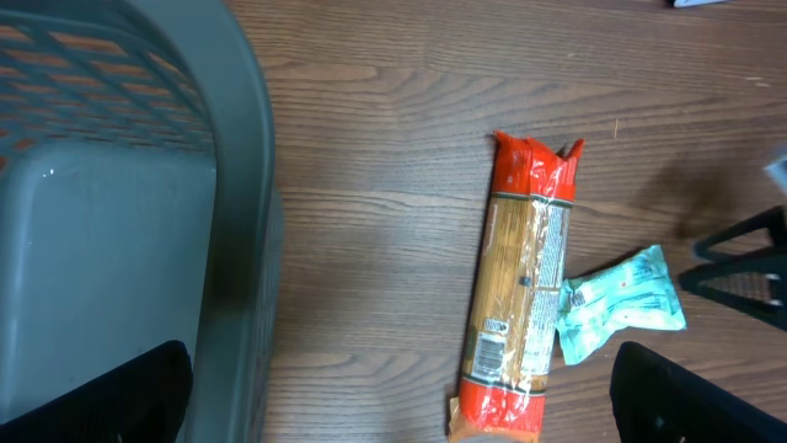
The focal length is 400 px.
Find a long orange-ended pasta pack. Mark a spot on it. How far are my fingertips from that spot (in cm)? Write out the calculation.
Where the fingertips would meet: pixel (390, 364), depth: about 9.5 cm
Long orange-ended pasta pack: pixel (498, 404), depth: about 37.7 cm
Forward = object depth - fingertip depth = 37.7 - 9.5 = 28.2 cm
Right of the fingertips: about 9.9 cm
Down from the fingertips: about 13.8 cm
Total distance = sqrt(forward^2 + right^2 + down^2) = sqrt(28.2^2 + 9.9^2 + 13.8^2) = 32.9 cm
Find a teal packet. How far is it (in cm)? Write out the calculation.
Location: (624, 297)
Opposite edges: (557, 323), (672, 285)
Apparent span = sqrt((672 - 557)^2 + (323 - 285)^2) = 121 px
Real span: about 11.9 cm
Distance from the camera = focal length * real span / apparent span = 400 * 11.9 / 121 = 39.3 cm
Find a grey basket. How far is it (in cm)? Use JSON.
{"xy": [189, 147], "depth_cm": 34.1}
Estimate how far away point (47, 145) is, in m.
0.341
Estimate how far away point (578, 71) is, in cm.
41.2
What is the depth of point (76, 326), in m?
0.356
